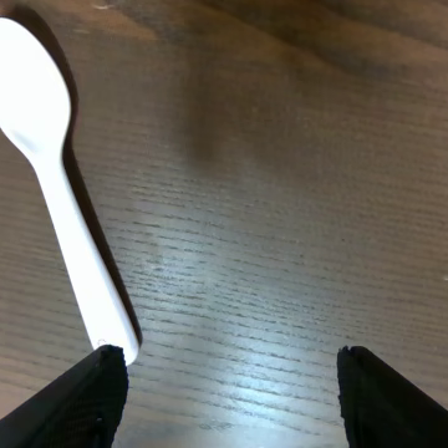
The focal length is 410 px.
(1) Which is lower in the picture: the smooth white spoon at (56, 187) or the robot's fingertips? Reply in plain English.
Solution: In the picture, the robot's fingertips appear lower than the smooth white spoon at (56, 187).
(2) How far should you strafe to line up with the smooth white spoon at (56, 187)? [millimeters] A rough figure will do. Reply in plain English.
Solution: Relative to the jaws, the side-to-side position of the smooth white spoon at (56, 187) is 74 mm to the left.
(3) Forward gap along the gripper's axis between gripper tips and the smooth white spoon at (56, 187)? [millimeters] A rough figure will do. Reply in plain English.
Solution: Moving straight along its axis, the tool tip reaches the level of the smooth white spoon at (56, 187) after 95 mm.
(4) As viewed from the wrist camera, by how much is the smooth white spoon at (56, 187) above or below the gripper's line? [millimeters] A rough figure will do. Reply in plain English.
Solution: The vertical component of the smooth white spoon at (56, 187)'s offset from the gripper axis, in the wrist image, is 9 mm up.
